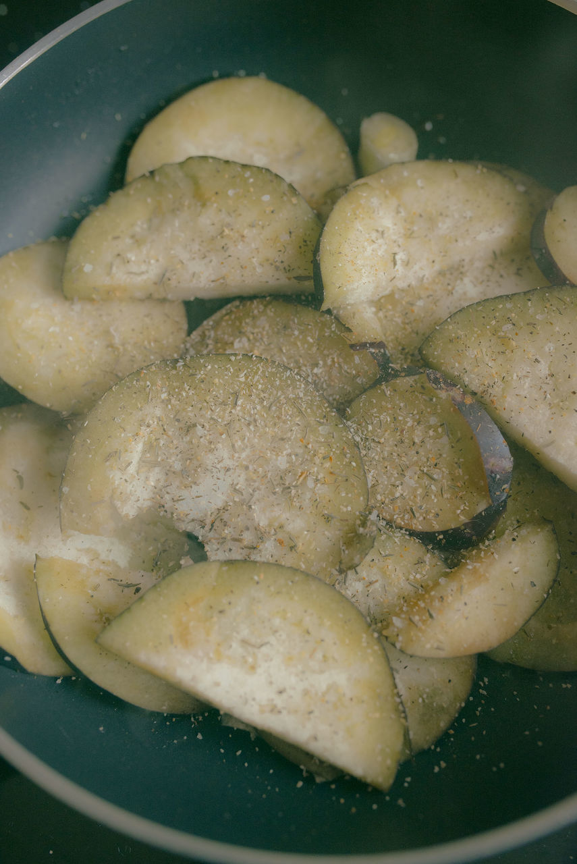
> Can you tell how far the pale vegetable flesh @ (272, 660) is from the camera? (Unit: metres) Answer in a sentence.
In camera coordinates, the pale vegetable flesh @ (272, 660) has a depth of 0.187 m.
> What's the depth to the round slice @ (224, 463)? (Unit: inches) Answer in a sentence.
From the viewpoint of this photo, the round slice @ (224, 463) is 8.3 in away.
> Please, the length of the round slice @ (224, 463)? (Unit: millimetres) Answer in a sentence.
The physical length of the round slice @ (224, 463) comes to roughly 83 mm.
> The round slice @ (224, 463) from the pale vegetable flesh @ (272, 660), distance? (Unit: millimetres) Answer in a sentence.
In the real scene, the round slice @ (224, 463) and the pale vegetable flesh @ (272, 660) are separated by 55 mm, point to point.
